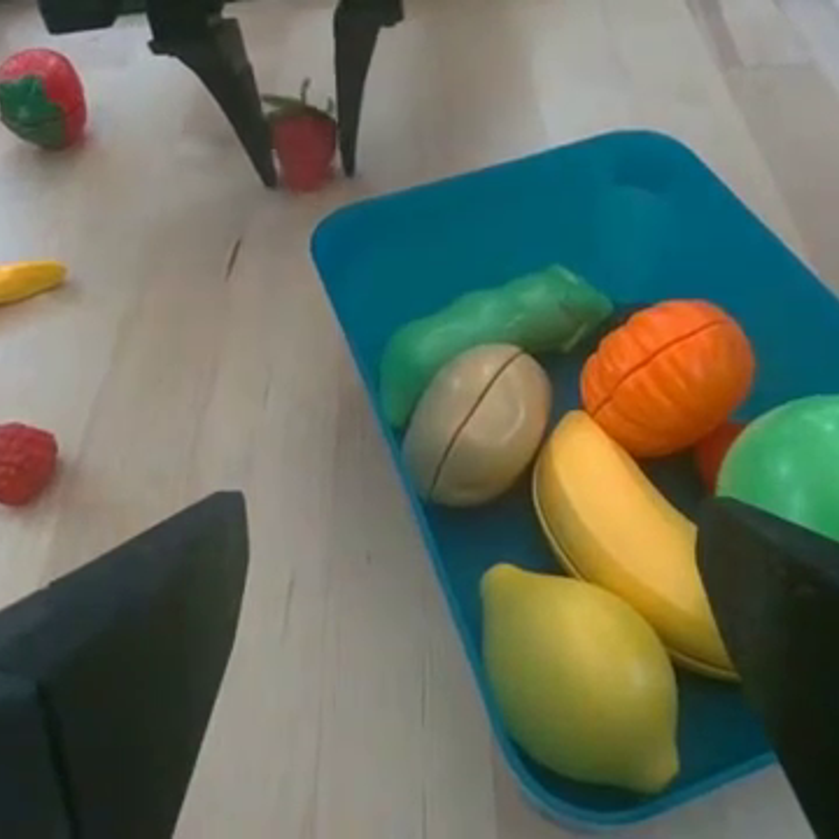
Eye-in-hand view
Query: In the displayed image, does the shallow rectangular teal-blue plastic tupperware lie down or up relative to the curved yellow banana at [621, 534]?
1. up
2. down
Result: 1
Query: select left or right: which way must the shallow rectangular teal-blue plastic tupperware move to be horizontally centred in the image?
1. right
2. left
Result: 2
Query: Is the ridged orange toy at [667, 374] close enough for the gripper's fingertips, given they can travel 0.06 meters at most?
1. Yes
2. No
Result: 2
Query: Which side of the curved yellow banana are the jaws on in the picture, left or right?
1. right
2. left
Result: 2
